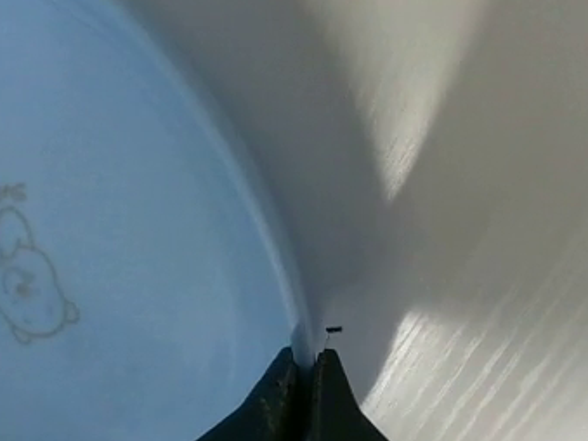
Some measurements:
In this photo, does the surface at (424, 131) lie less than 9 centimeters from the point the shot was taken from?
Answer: nope
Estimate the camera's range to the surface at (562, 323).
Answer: about 13.9 centimeters
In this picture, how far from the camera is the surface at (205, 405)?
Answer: about 17.4 centimeters
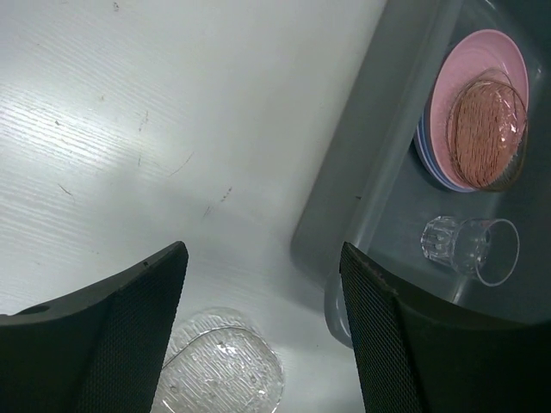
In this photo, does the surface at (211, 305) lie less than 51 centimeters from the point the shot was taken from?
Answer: yep
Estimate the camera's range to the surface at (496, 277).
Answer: about 48.5 centimeters
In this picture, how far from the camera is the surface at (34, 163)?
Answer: about 28.7 centimeters
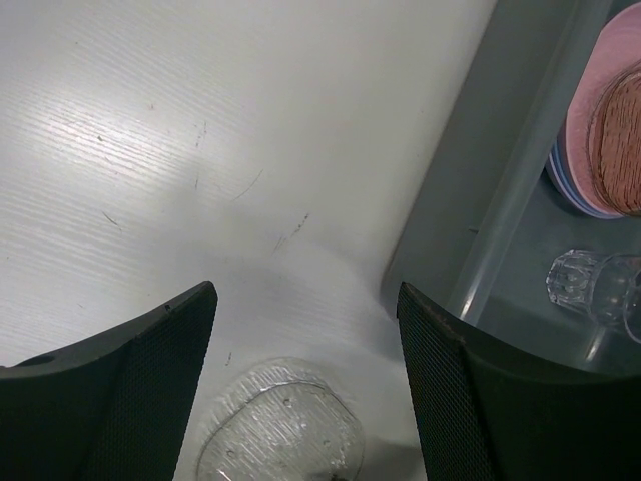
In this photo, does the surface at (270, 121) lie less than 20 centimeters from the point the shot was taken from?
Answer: nope
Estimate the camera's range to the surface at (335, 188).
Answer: about 34.2 centimeters
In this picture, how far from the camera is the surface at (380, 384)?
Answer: about 38.6 centimeters
